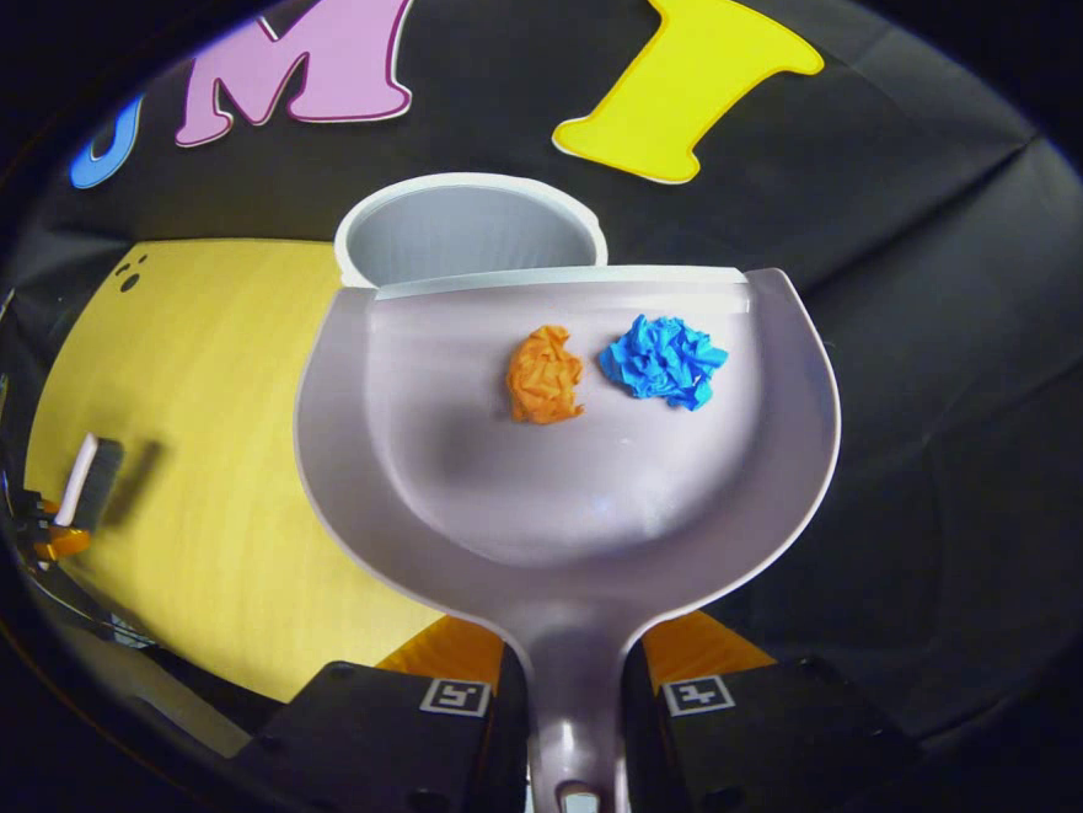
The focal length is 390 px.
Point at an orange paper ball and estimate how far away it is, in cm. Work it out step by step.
Position in the image: (542, 375)
Opposite edges: (507, 375), (584, 375)
Size in pixels = 584 - 507 = 77 px
Actual size ≈ 3.3 cm
Depth = focal length × actual size / size in pixels = 390 × 3.3 / 77 = 16.7 cm
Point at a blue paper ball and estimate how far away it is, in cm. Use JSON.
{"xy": [663, 359], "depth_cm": 16.4}
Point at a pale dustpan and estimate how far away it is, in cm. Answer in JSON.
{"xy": [470, 452], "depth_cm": 16.8}
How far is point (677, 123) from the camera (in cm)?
22.4
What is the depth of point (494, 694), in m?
0.069
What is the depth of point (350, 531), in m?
0.117
